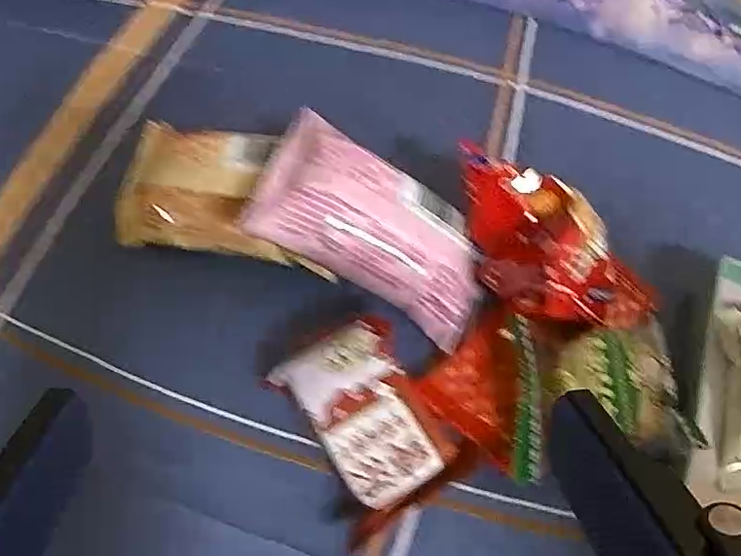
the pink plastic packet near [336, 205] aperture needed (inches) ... 2
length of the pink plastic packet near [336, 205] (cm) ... 9
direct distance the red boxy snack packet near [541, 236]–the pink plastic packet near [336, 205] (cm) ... 8
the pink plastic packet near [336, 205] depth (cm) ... 21
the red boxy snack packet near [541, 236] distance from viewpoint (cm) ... 21
